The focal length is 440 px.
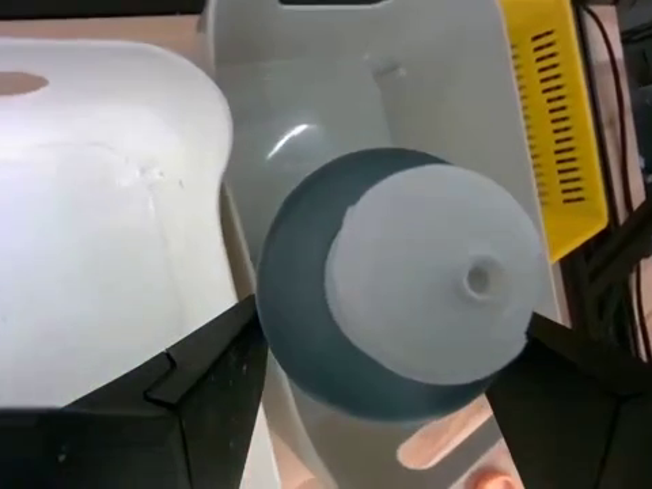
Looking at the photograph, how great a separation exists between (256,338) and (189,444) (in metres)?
0.03

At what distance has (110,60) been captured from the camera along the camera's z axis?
109 mm

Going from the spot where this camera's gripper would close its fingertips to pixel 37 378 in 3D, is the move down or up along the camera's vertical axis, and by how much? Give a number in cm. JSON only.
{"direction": "down", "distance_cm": 2.8}

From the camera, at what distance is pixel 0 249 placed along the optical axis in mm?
152

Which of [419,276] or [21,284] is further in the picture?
[21,284]

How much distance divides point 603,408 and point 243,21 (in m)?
0.15

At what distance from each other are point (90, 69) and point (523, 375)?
0.12 m

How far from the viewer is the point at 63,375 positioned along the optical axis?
0.527 feet

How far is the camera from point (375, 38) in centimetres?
20.6

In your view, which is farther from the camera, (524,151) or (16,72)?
(524,151)

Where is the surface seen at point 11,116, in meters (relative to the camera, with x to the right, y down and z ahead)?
(-0.092, -0.038, 0.131)

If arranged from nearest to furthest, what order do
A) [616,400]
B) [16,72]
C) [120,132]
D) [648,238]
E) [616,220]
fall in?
[616,400]
[16,72]
[120,132]
[648,238]
[616,220]

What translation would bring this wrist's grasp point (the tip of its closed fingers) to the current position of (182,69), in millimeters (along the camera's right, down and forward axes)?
(-49, -63, 5)

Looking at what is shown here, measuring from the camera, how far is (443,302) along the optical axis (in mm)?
65

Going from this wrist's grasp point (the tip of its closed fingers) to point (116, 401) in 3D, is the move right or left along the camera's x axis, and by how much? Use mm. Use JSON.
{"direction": "left", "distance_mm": 41}

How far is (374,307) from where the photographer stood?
6.6 cm

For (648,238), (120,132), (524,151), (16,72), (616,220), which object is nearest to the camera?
(16,72)

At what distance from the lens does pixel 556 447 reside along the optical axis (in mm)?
73

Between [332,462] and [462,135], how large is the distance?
0.593 ft

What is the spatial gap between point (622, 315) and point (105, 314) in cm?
40.5

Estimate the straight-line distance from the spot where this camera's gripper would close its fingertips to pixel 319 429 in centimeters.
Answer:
14.6

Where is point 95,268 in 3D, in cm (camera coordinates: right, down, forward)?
(-8.6, 0.9, 16.7)

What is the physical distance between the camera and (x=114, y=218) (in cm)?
16.8

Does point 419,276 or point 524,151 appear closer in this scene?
point 419,276

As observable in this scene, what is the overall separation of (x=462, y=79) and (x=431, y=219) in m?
0.16

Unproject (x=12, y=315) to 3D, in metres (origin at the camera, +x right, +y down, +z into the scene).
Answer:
(-0.108, 0.025, 0.154)

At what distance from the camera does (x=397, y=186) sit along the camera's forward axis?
6.7 cm
